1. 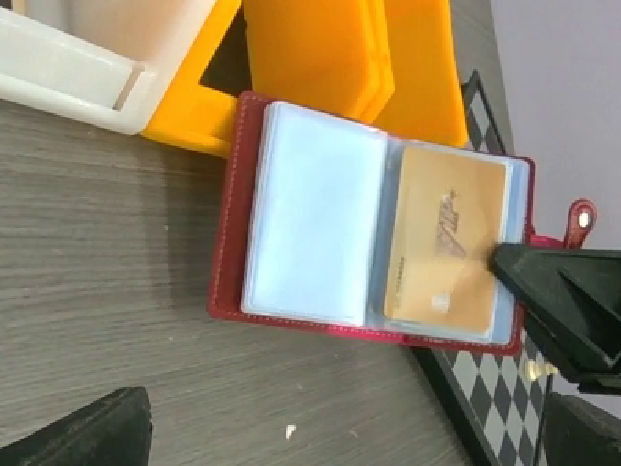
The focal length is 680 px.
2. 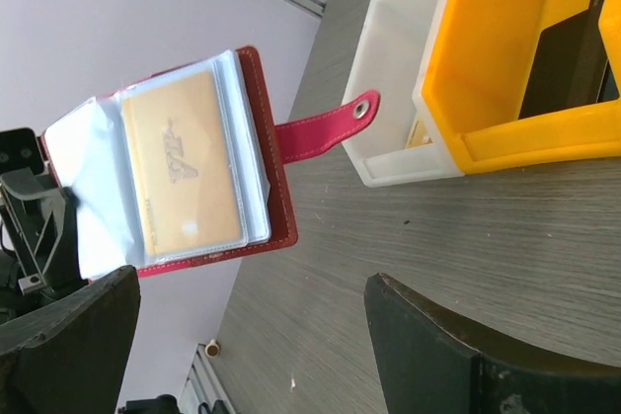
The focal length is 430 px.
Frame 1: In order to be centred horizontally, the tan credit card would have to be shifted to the left.
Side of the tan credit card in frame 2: left.
